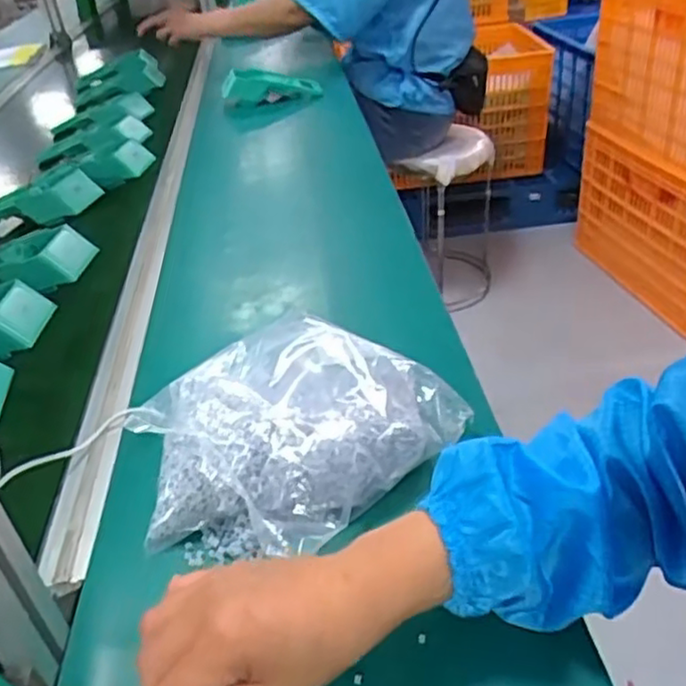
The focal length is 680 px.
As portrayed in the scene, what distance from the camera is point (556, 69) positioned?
2.198 metres

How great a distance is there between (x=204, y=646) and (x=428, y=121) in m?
1.593

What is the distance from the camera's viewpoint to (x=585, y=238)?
2.160 metres

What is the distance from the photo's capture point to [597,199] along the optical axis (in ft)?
6.712

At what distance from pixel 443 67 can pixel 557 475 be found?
4.890 feet

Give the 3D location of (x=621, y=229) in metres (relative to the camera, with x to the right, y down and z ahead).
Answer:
(0.823, -0.336, 2.018)

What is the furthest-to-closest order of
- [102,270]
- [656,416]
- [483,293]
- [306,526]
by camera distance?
[483,293]
[102,270]
[306,526]
[656,416]

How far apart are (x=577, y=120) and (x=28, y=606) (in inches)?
92.41

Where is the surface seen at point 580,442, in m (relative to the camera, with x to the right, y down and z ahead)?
(0.131, 0.055, 0.376)

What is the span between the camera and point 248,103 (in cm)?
129.1

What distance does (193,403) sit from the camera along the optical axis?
0.507 meters

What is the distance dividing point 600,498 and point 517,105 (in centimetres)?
211.2

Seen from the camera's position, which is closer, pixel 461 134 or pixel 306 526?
pixel 306 526

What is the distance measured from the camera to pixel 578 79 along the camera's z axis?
7.124ft

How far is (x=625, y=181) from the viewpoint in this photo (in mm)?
1911

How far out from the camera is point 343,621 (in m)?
0.337

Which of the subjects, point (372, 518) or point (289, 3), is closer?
point (372, 518)

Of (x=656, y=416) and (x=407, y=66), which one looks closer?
(x=656, y=416)

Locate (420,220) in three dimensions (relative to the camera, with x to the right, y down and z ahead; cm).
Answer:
(26.4, -41.4, 230.8)

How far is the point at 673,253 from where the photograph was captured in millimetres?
1771

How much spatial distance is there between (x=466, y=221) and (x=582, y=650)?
2.066m

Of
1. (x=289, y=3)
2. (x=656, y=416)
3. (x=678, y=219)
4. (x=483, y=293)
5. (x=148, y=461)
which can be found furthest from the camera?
(x=483, y=293)

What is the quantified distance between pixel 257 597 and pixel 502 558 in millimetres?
126
